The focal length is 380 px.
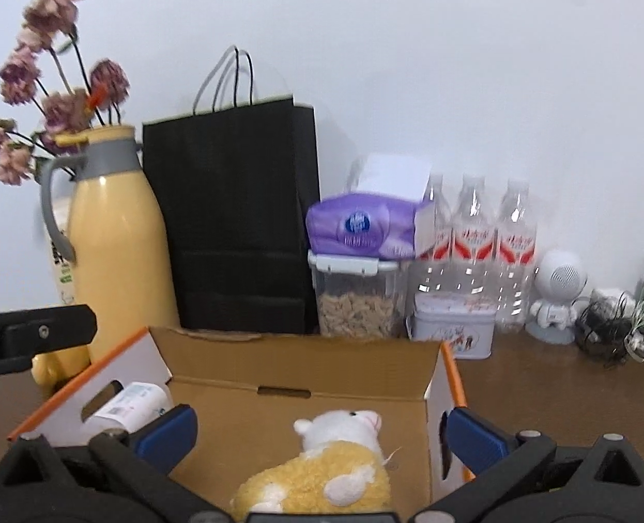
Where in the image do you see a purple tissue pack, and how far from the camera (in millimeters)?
(364, 227), 442 millimeters

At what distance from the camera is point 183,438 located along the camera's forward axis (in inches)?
4.31

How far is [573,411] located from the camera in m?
0.328

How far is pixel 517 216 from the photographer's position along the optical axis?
50.0cm

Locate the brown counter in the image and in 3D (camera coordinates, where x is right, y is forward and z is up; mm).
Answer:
(555, 390), at (275, 370, -141)

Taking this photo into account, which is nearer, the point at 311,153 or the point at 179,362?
the point at 179,362

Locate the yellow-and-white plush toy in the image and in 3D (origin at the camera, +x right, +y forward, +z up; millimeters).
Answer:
[323,472], at (1, 199, -122)

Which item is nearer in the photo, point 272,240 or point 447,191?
point 272,240

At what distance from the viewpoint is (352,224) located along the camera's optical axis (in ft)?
1.470

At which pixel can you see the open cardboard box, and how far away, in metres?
(307, 364), 0.384 metres

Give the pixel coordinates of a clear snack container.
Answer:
(356, 297)

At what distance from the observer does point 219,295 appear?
54.2 cm

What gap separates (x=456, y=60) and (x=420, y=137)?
137mm

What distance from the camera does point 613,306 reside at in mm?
449

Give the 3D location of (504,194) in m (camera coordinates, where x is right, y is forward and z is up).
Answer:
(0.268, 0.523, 0.107)

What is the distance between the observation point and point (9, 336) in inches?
4.27

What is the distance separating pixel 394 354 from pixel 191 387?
23.2cm

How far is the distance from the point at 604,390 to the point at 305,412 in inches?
14.30

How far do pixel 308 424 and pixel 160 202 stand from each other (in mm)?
411

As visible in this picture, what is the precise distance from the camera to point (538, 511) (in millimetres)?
48

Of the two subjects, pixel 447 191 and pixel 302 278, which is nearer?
pixel 302 278

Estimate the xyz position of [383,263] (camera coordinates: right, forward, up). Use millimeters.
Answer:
(71, 443, -2)
